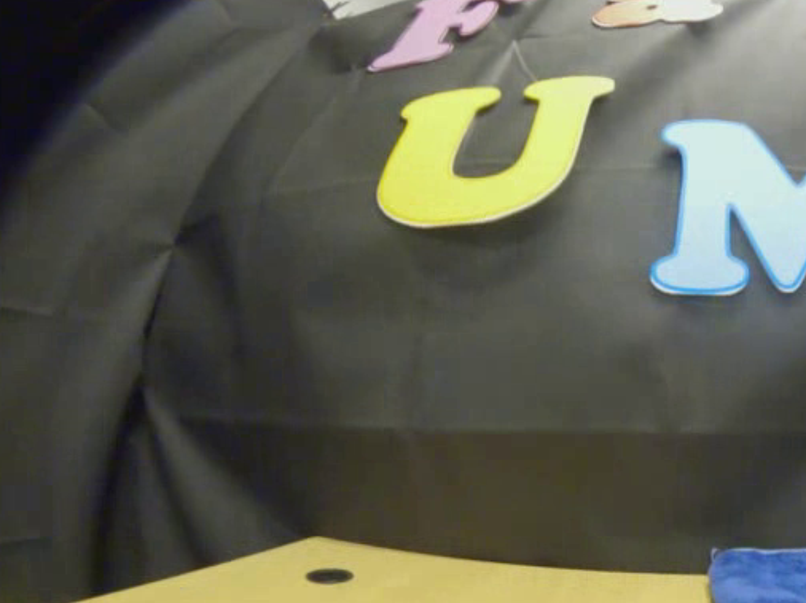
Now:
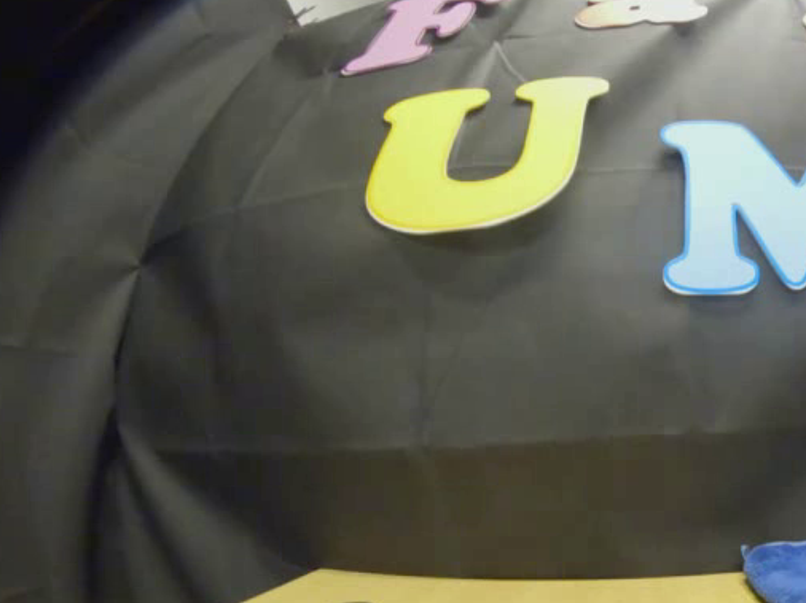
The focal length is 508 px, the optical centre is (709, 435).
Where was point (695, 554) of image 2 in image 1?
[666, 553]
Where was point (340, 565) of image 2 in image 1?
[332, 535]
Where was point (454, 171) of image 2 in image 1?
[460, 167]
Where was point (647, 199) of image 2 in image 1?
[645, 198]
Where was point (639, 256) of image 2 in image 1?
[632, 254]
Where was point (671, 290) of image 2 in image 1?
[658, 288]
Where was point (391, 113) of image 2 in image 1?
[407, 110]
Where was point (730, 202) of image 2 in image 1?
[725, 202]
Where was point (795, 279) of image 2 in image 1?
[786, 281]
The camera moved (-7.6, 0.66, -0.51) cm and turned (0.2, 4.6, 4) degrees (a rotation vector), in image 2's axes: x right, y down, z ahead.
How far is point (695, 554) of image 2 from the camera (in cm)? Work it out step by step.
Same point in image 1: (666, 553)
Lens distortion: too large to triangulate
Estimated depth ≈ 61.1 cm
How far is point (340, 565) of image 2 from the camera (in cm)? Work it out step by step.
Same point in image 1: (332, 535)
Lens distortion: too large to triangulate
Estimated depth ≈ 52.9 cm
